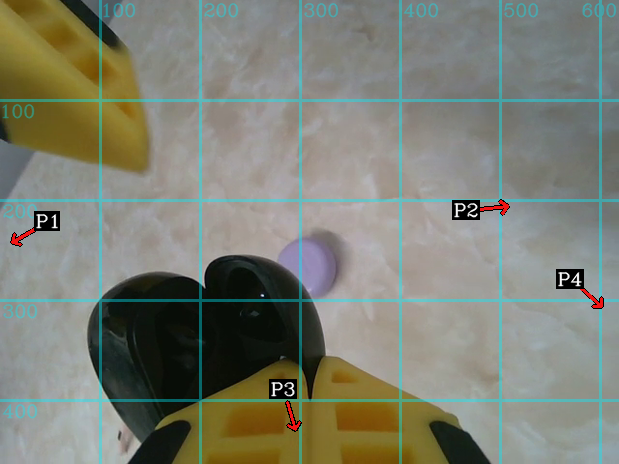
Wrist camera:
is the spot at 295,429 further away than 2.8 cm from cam Yes.
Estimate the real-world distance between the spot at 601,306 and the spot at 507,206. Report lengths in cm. Approximately 7.8 cm.
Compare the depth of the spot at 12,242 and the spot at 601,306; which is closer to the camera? The spot at 601,306.
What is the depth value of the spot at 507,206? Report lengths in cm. Approximately 24.9 cm.
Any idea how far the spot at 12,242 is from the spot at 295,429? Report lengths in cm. Approximately 66.2 cm.
